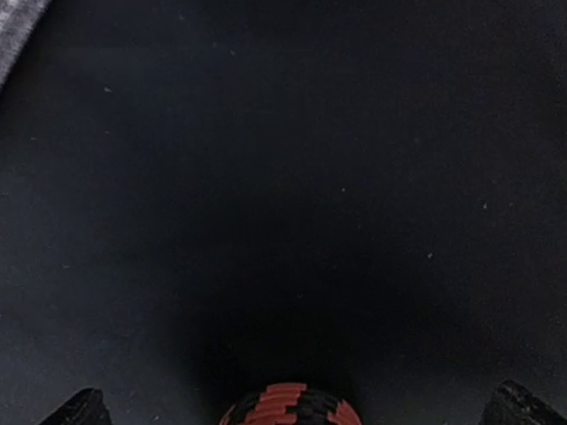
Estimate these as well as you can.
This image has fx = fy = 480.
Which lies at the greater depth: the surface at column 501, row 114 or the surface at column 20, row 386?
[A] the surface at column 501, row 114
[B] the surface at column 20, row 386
B
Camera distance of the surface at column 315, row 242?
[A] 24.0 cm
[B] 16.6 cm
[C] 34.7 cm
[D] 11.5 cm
D
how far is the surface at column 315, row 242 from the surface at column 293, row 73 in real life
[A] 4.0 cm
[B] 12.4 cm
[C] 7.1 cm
A
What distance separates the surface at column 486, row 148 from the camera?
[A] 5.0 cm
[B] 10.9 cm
B
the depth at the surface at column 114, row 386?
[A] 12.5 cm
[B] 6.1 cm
A
